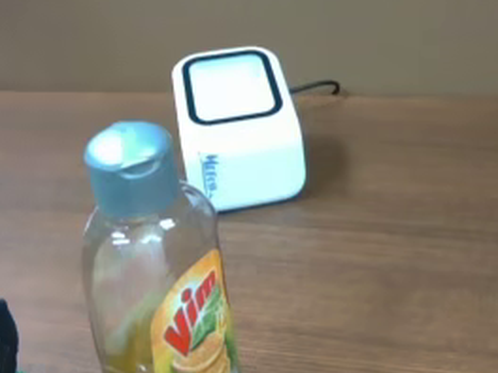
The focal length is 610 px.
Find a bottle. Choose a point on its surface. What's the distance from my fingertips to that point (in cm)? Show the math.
Where the fingertips would meet: pixel (309, 337), depth ≈ 9.5 cm
Bottle: pixel (151, 247), depth ≈ 22.9 cm
Ahead = object depth - fingertip depth = 22.9 - 9.5 = 13.4 cm
Right of the fingertips ≈ -5.9 cm
Down from the fingertips ≈ 1.5 cm
Total distance = √(ahead² + right² + down²) = √(13.4² + (-5.9)² + 1.5²) = 14.7 cm
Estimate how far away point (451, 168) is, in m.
0.497
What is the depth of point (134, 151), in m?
0.216
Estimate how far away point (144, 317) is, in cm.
23.2
